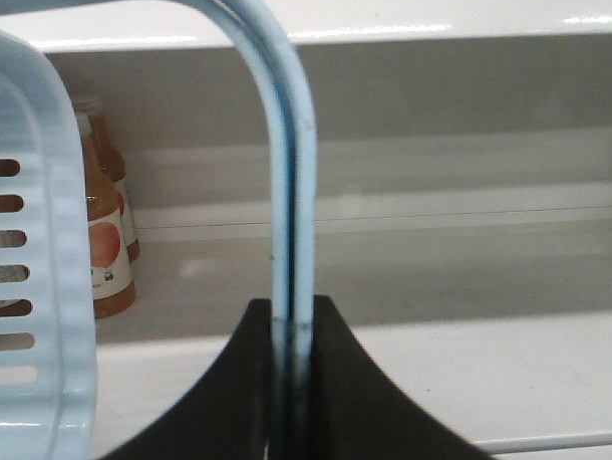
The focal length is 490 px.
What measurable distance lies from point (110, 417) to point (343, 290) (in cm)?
23.1

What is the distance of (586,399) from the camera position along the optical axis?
374 mm

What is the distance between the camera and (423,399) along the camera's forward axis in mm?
372

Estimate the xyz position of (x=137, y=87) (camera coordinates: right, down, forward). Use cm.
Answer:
(-18.0, -15.3, 52.2)

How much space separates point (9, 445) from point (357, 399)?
226 millimetres

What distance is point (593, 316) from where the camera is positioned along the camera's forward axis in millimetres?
460

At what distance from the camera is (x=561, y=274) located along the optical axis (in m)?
0.521

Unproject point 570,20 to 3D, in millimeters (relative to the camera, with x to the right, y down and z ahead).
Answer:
(137, -109, 257)

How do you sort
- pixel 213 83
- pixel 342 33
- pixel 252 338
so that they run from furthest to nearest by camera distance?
pixel 213 83
pixel 342 33
pixel 252 338

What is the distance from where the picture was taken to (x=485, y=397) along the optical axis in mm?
375

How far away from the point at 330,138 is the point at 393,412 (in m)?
0.544

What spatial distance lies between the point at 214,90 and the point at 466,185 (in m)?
0.336

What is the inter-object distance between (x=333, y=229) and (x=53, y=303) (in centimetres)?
39.1

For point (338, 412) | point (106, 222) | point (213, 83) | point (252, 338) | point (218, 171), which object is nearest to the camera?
point (338, 412)

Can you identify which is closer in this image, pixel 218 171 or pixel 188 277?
pixel 188 277

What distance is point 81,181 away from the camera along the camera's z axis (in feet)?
0.709

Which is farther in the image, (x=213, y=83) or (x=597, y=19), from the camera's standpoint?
(x=213, y=83)

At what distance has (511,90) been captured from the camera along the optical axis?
1.915 ft

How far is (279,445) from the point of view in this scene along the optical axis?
0.328 feet

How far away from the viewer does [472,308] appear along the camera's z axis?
468 millimetres

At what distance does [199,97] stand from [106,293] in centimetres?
22.8

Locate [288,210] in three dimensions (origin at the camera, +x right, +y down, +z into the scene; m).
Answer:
(-0.004, -0.004, 0.100)
